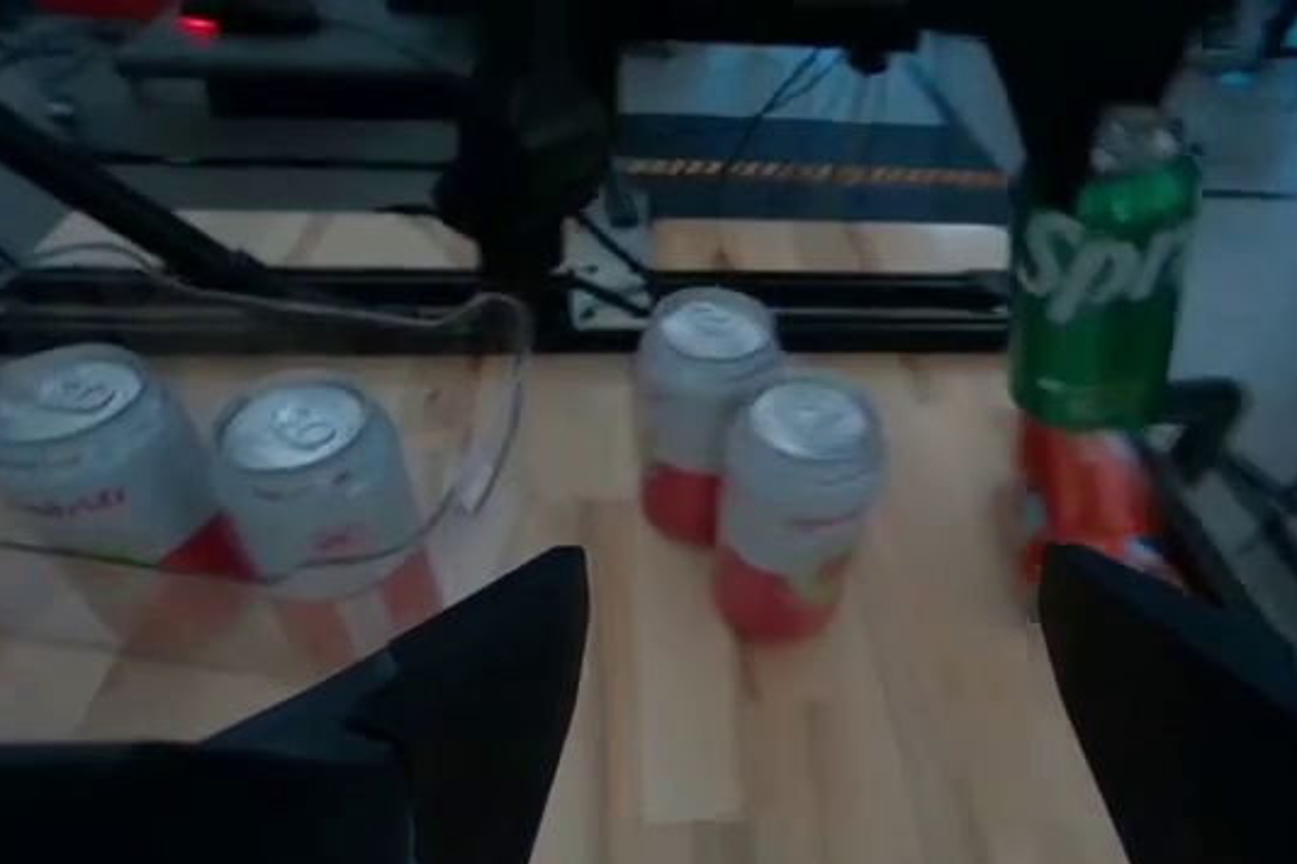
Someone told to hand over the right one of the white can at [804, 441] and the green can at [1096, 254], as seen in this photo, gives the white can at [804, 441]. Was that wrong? yes
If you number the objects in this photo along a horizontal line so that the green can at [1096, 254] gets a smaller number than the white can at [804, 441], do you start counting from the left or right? right
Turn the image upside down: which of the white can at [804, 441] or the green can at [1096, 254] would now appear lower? the green can
